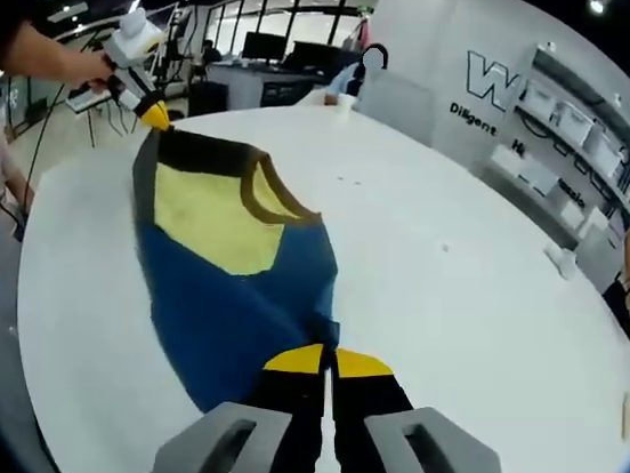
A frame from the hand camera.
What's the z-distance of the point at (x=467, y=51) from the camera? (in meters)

~1.500 meters

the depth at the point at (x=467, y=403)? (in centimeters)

~17.1 centimeters

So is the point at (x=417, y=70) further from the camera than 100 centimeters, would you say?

yes

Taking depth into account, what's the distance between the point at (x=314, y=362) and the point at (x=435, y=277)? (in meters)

~0.274 meters

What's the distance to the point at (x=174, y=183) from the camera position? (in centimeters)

~29.8 centimeters

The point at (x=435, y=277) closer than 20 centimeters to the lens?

no

